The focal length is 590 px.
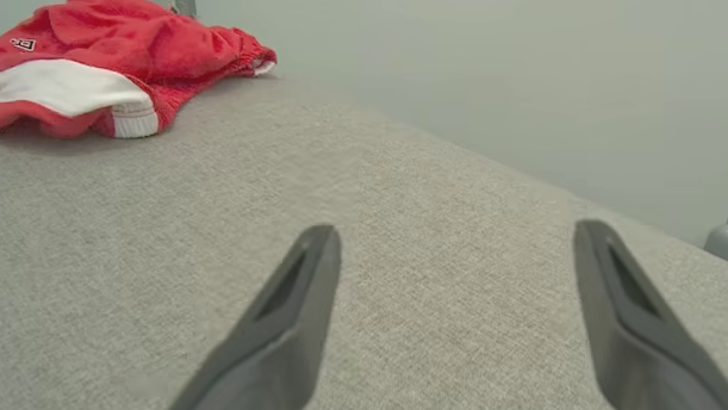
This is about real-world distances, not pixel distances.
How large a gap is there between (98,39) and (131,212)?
0.625 feet

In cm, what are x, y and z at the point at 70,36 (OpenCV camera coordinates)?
(-20.5, -11.9, 43.5)

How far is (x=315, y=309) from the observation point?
3.65 inches

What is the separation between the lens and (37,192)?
1.000 ft

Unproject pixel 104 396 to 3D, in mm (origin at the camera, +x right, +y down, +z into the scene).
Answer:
(-81, 61, 197)

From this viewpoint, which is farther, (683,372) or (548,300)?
(548,300)

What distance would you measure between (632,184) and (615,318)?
1.963 feet

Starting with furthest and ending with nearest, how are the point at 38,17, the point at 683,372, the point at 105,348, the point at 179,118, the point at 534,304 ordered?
the point at 38,17
the point at 179,118
the point at 534,304
the point at 105,348
the point at 683,372

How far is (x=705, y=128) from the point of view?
21.41 inches

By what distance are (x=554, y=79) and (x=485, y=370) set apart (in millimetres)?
516

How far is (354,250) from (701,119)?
450mm

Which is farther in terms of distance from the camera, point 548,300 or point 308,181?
point 308,181

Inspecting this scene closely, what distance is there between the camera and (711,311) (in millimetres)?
242

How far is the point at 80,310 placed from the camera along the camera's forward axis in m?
0.232

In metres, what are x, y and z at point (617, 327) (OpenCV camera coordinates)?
(0.036, 0.017, 0.079)

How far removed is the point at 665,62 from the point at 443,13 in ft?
0.928

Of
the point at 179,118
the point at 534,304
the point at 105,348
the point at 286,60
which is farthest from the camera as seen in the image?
the point at 286,60

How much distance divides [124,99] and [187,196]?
0.250 ft

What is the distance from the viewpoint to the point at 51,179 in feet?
1.044

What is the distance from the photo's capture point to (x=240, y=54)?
464 mm

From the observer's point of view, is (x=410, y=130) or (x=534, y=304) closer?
(x=534, y=304)

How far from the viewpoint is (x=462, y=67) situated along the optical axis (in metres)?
0.736

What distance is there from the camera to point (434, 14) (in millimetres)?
740
